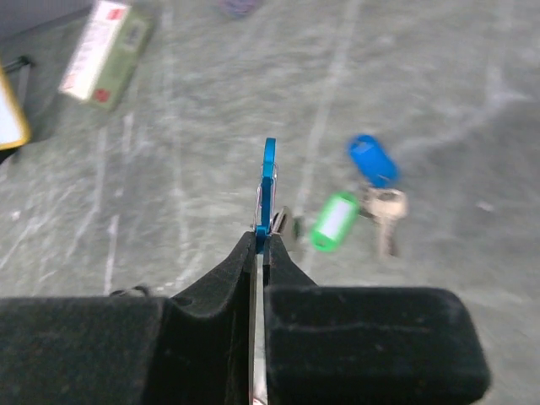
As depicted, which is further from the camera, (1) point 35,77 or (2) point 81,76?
(1) point 35,77

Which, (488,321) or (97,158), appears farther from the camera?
(97,158)

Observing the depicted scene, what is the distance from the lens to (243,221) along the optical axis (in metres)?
0.286

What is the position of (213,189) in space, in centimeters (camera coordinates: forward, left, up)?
(30.6, 5.8, 1.0)

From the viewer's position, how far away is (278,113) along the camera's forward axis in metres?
0.293

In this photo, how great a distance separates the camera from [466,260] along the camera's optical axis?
215 mm

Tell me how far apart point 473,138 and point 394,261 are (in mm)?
101

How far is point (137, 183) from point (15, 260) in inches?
8.16

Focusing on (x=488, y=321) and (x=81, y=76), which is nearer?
(x=488, y=321)

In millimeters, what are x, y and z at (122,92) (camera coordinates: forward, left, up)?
(382, 178, 125)

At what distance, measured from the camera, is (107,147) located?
0.375 m

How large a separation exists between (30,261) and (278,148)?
33.4cm

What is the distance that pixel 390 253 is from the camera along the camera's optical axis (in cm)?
23.3

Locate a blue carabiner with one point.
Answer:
[269, 181]

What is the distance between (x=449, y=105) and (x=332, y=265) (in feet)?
0.472

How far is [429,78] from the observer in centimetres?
24.6

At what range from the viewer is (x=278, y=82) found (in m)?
0.300

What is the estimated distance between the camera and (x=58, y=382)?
2.9 centimetres
